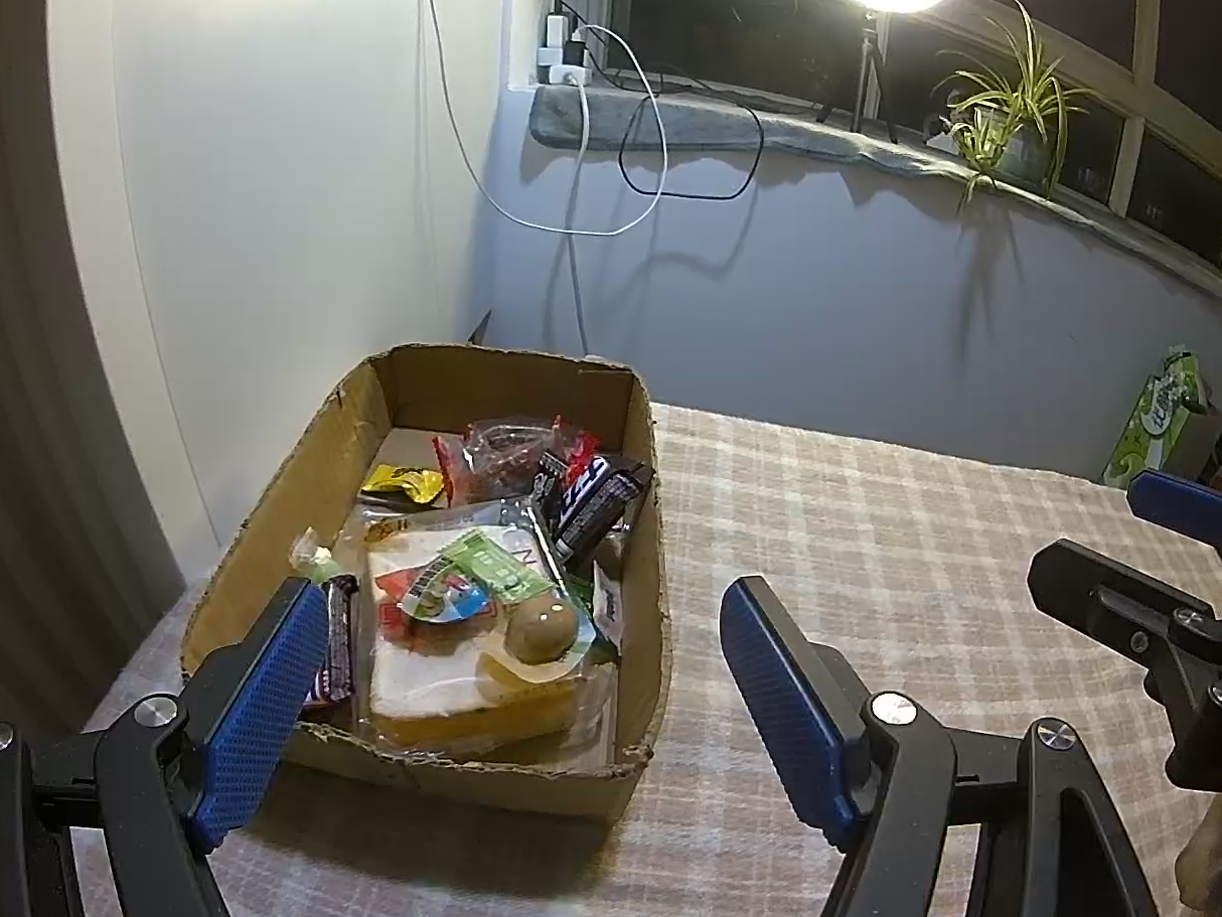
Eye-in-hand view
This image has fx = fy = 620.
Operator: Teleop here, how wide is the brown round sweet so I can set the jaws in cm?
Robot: 2.9
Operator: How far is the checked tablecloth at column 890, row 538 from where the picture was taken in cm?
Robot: 33.9
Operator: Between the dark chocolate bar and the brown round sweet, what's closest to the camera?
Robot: brown round sweet
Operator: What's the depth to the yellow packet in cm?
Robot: 33.8
